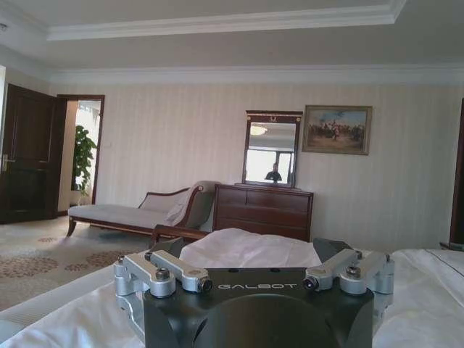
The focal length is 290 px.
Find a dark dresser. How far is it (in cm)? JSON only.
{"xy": [251, 208], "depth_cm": 329.1}
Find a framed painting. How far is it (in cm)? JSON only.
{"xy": [336, 130], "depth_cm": 350.0}
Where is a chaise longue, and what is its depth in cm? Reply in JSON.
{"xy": [184, 208], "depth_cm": 326.9}
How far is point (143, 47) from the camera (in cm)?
341.8
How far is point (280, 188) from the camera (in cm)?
330.1
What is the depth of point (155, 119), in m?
4.107
